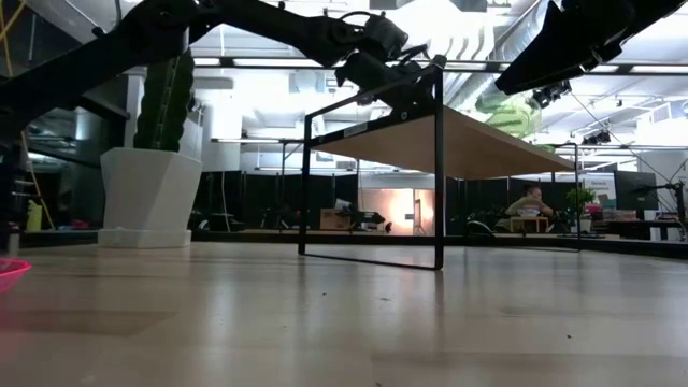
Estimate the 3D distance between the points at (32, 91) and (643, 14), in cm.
61.3
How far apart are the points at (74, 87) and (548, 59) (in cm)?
52.2
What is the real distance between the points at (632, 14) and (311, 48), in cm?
43.3
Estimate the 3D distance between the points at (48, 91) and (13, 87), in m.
0.03
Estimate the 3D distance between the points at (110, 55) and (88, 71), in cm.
3.2
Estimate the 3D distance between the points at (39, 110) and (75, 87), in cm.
4.8
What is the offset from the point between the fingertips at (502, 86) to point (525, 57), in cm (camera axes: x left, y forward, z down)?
0.1, -4.8, -1.2
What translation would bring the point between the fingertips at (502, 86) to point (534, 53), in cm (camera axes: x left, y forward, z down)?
-0.5, -5.3, -1.4
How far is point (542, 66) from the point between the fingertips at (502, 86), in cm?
5.7
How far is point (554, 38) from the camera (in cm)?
30.7
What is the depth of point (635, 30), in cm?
30.2
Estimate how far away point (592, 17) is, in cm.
25.1
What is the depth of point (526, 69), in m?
0.32
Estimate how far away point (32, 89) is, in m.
0.40
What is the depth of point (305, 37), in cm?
55.2
